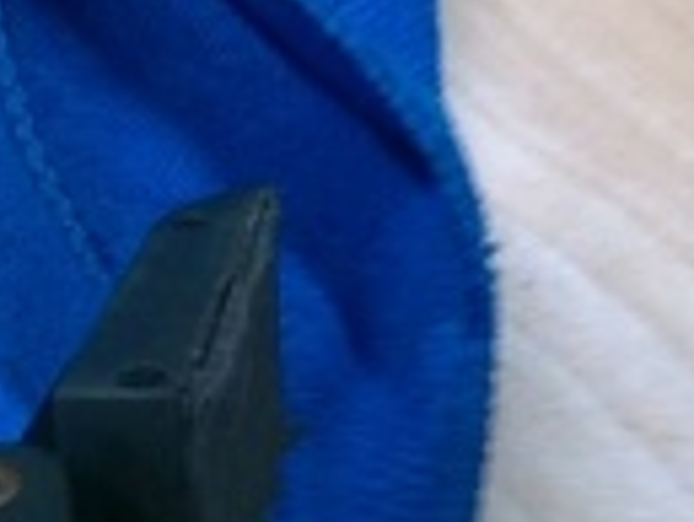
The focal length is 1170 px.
<question>What depth does the camera see the spot at pixel (287, 298) at? No need to be exact. Answer in a sentence.</question>
<answer>The distance between the lens and the spot at pixel (287, 298) is 15 cm.</answer>
<question>Tell me the distance between the camera and the spot at pixel (190, 56). No need to be exact. Answer in a sentence.</question>
<answer>The spot at pixel (190, 56) is at a depth of 17 cm.</answer>
<question>depth check: the spot at pixel (34, 470) vs the spot at pixel (578, 201), which is farther
Answer in a sentence.</question>
<answer>In this photo, of the spot at pixel (34, 470) and the spot at pixel (578, 201), the more distant one is the spot at pixel (578, 201).</answer>
<question>Is the gap between the camera and the spot at pixel (56, 438) smaller than 10 cm?</question>
<answer>Yes</answer>
<question>what is distance of the spot at pixel (481, 51) to the camera
No need to be exact. Answer in a sentence.</question>
<answer>From the lens, the spot at pixel (481, 51) is about 18 cm away.</answer>
<question>What's the z-distance of the spot at pixel (347, 368) from the camera? No need to be exact. Answer in a sentence.</question>
<answer>Looking through the camera, the spot at pixel (347, 368) is about 15 cm away.</answer>
